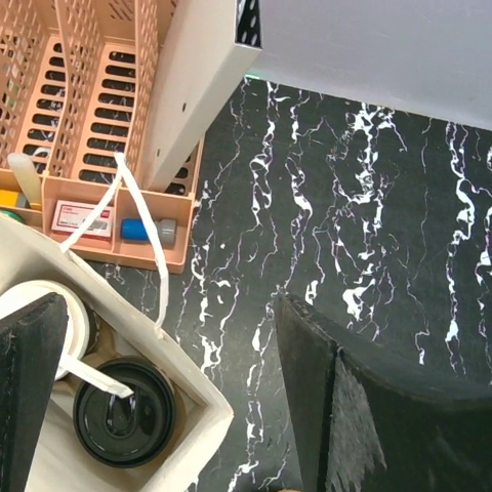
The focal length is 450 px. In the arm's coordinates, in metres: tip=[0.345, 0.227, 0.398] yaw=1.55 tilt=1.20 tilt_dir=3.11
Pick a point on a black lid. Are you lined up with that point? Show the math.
Black lid: at (125, 425)
Going straight down, the gripper lands at: (174, 347)
Offset right in the picture: about -0.042 m
Offset up in the picture: about -0.049 m
Picture right, in the arm's axes = (cos(yaw), sin(yaw)) = (cos(1.55), sin(1.55)) = (0.021, 1.000)
Picture up, in the arm's axes = (-sin(yaw), cos(yaw)) = (-1.000, 0.021)
Move = offset right * picture right + offset up * picture up = -0.042 * (0.021, 1.000) + (-0.049) * (-1.000, 0.021) = (0.048, -0.043) m
New position = tip + move = (0.345, 0.227) + (0.048, -0.043) = (0.393, 0.184) m
Length of the move = sqrt(0.048^2 + (-0.043)^2) = 0.064 m
Lined up (within 0.02 m)? 0.064 >= 0.02, so no
